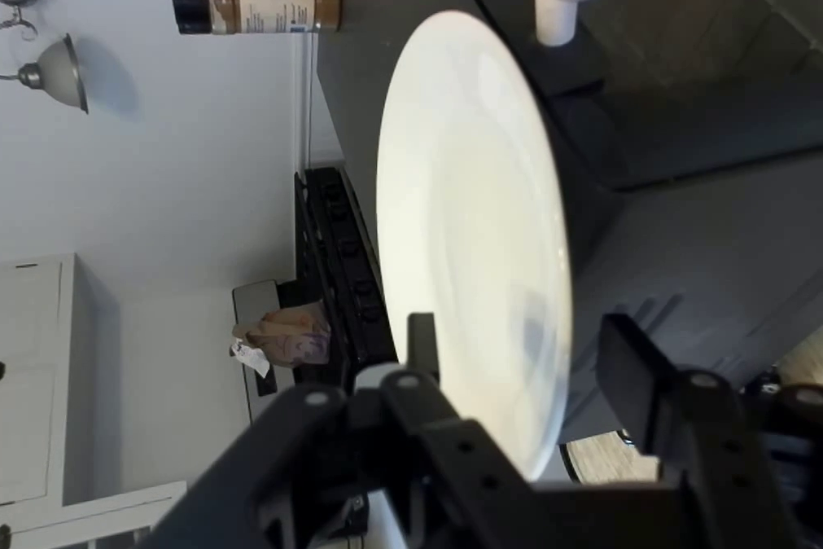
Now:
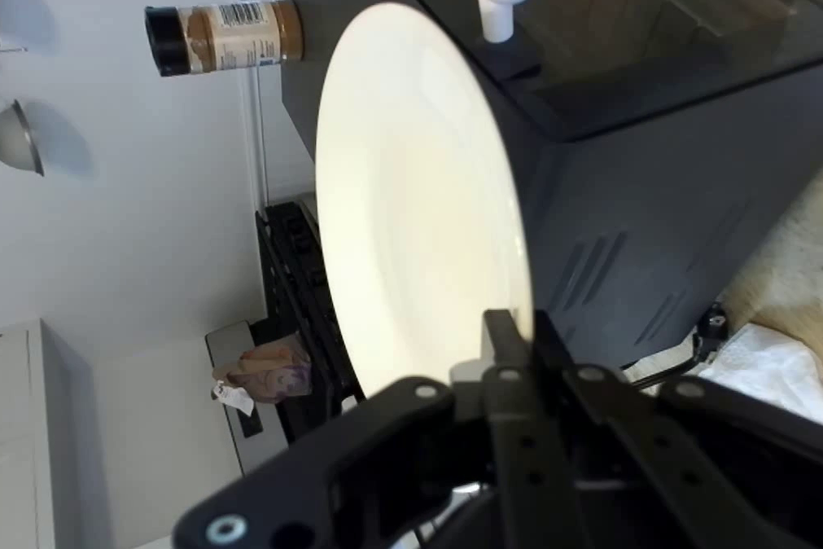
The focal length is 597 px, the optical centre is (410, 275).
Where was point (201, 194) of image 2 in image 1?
[242, 149]
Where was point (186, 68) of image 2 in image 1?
[208, 28]
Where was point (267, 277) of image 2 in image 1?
[299, 240]
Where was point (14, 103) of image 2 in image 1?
[66, 36]
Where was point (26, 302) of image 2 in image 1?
[62, 236]
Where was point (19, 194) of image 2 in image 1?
[64, 129]
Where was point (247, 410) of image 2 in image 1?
[262, 372]
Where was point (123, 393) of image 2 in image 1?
[146, 337]
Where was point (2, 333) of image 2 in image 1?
[36, 263]
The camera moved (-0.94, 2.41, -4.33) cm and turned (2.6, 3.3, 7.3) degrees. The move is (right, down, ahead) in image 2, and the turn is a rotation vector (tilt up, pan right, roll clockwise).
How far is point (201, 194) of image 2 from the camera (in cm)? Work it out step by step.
Match in image 1: (242, 149)
Lens distortion: small
With the camera's turn undone = (242, 149) rotated by (-2.6, -3.3, -7.3) degrees = (193, 200)
Shift in x = 193 - 201 = -8 px, too small to triangulate
Depth ≈ 189.5 cm
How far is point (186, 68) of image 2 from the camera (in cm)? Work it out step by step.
Match in image 1: (208, 28)
Lens distortion: small
With the camera's turn undone = (208, 28) rotated by (-2.6, -3.3, -7.3) degrees = (144, 84)
Shift in x = 144 - 186 = -42 px
Pixels from centre = 144 - 410 = -266 px
Depth = (focal length · move right - pixels from centre · move ahead) / shift = (597 · (-0.94) - (-266) · (-4.33)) / (-42) = (-561.18 - 1151.78) / (-42) = -1712.96 / (-42) = 40.8 cm
